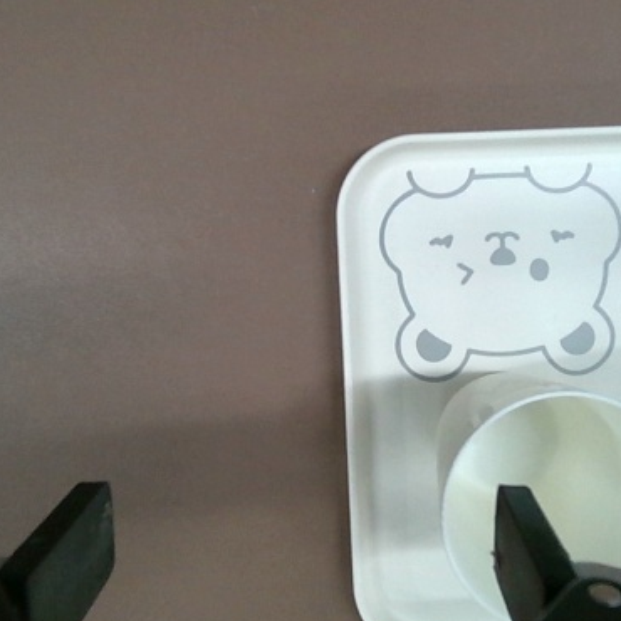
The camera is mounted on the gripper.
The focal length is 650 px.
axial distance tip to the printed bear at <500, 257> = 12.1 cm.
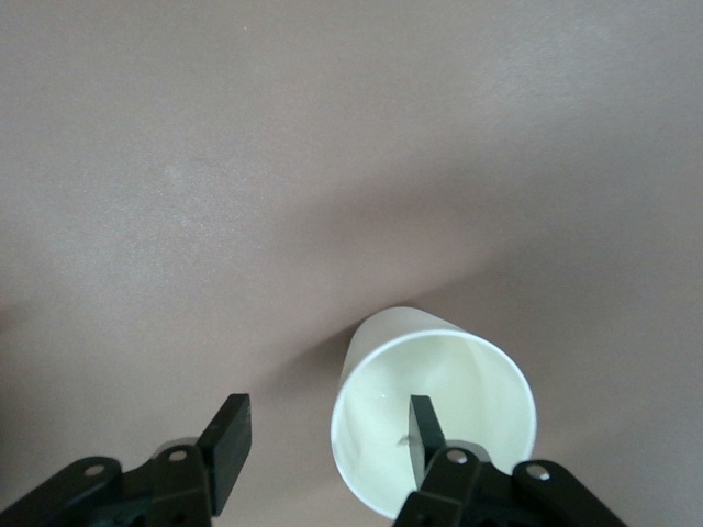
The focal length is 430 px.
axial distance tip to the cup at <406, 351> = 7.4 cm.
